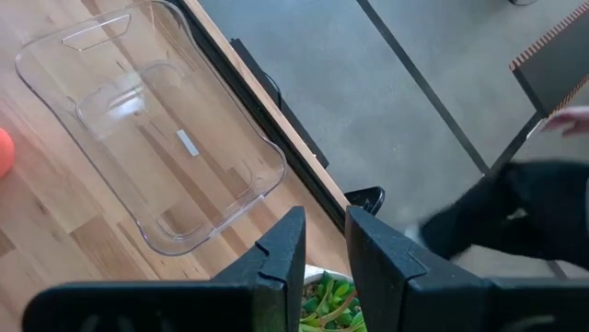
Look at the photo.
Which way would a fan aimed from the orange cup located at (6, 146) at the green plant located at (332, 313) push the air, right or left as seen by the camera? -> right
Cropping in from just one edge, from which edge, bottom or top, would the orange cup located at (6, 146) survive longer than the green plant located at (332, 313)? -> bottom
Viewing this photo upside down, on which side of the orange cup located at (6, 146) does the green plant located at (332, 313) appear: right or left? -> left
